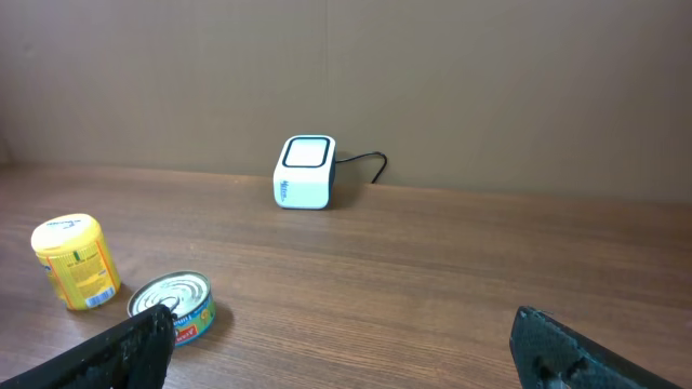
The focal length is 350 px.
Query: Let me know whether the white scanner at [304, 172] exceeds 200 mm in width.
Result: Nope
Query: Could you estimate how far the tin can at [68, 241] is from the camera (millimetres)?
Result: Approximately 336 mm
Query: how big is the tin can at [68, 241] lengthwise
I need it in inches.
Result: Approximately 3.9 in
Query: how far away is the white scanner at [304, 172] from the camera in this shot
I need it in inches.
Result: Approximately 21.6 in
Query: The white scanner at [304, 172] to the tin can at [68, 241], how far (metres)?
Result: Approximately 0.306 m
